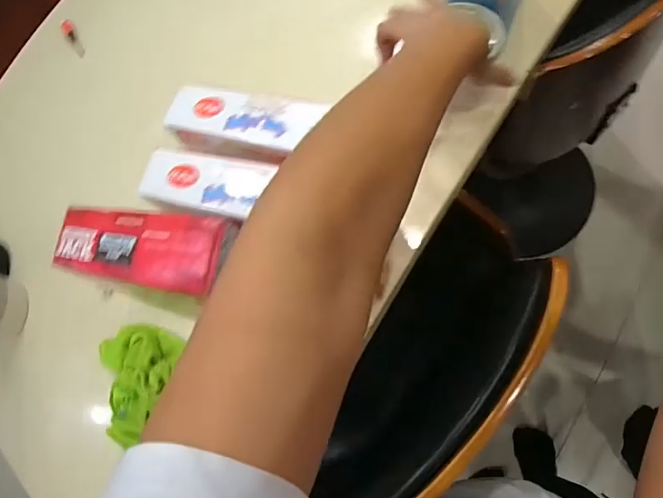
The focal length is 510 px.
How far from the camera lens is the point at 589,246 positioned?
1240 mm

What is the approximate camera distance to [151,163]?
0.38 m

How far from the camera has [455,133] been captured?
50.5 centimetres

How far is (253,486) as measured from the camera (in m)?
0.15

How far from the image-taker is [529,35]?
0.52 m

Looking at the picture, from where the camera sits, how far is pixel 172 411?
0.17 metres

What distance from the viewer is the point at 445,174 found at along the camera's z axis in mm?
498

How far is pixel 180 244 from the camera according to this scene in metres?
0.31

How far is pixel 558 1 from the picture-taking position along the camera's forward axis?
21.07 inches
